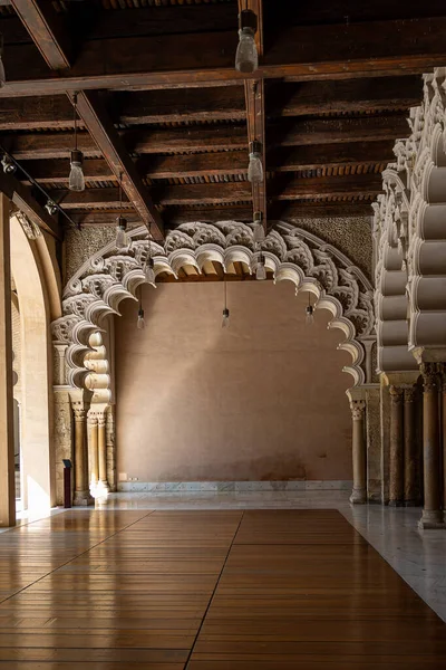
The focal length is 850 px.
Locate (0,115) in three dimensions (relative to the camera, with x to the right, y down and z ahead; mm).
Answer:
(-1975, -1945, 7535)

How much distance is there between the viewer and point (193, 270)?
49.6 ft

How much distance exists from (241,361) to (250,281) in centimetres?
144

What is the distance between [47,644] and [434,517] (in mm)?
5056

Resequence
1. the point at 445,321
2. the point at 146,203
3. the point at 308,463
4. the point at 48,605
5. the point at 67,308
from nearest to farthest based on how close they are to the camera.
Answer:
1. the point at 48,605
2. the point at 445,321
3. the point at 146,203
4. the point at 67,308
5. the point at 308,463

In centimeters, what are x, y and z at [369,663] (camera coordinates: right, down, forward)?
(59, 132, 342)

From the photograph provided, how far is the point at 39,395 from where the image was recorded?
11.1 m

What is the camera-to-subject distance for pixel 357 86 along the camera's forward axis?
23.3 feet

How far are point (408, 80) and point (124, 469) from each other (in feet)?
32.7

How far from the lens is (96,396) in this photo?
14508 mm

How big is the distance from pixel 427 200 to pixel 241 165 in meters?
2.66

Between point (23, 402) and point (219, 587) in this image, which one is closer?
point (219, 587)

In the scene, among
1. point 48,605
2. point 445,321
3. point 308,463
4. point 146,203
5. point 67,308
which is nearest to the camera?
point 48,605

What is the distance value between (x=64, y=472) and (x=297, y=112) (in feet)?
19.6

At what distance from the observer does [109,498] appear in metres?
12.9

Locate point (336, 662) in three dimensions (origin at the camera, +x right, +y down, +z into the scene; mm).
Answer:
(460, 1330, 3449)

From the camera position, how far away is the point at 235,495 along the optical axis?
13.8 metres

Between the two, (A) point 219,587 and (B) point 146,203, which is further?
(B) point 146,203

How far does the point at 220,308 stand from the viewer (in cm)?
1539

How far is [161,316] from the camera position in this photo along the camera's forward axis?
50.8 ft

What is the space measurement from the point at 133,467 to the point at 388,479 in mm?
6025

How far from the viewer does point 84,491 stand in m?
11.4

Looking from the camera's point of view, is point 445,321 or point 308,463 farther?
point 308,463
